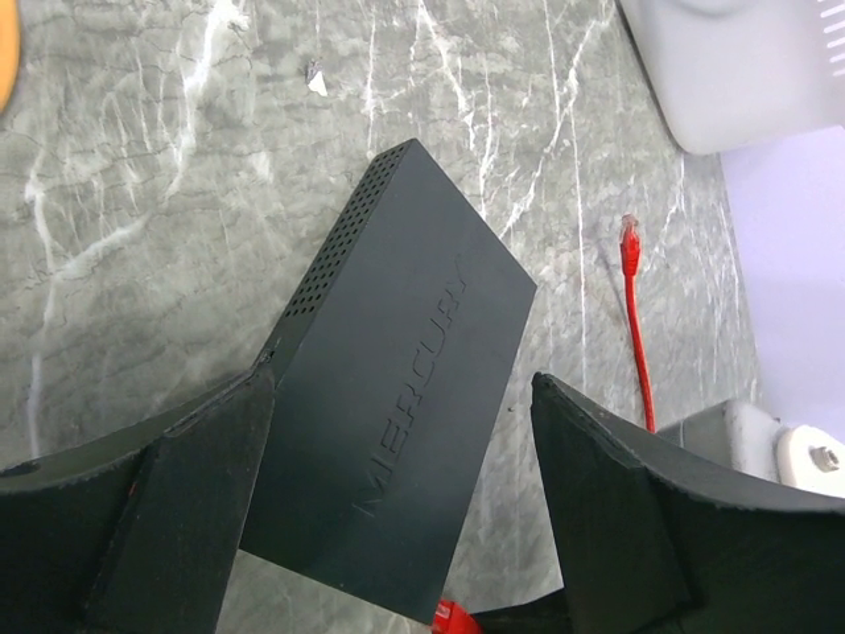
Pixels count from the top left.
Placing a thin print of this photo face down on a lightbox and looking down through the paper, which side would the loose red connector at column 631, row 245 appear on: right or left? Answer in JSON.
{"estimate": "left"}

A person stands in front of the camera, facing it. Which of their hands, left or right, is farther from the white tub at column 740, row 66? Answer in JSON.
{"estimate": "right"}

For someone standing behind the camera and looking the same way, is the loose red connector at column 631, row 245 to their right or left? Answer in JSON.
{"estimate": "right"}

